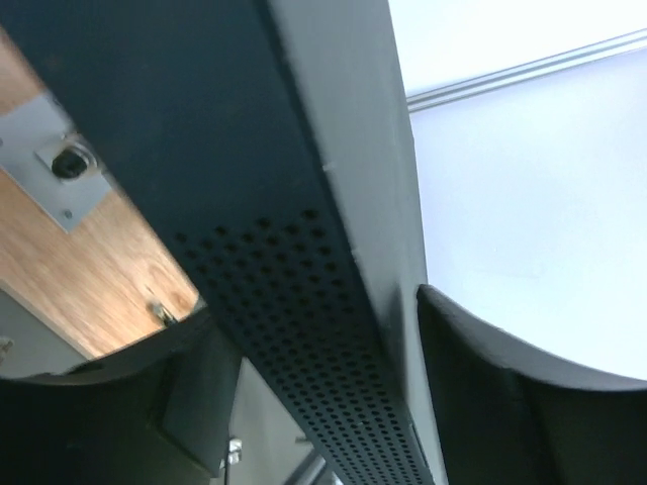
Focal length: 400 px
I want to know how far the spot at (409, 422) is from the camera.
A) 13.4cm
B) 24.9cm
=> A
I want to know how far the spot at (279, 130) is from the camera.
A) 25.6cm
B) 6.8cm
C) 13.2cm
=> B
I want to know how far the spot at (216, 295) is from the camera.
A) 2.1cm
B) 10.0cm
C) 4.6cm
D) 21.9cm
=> B
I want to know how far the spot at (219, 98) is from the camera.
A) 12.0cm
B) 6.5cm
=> B
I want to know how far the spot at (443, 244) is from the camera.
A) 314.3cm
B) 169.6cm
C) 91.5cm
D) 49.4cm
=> C
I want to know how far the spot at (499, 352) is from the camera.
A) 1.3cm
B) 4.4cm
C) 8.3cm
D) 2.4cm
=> C
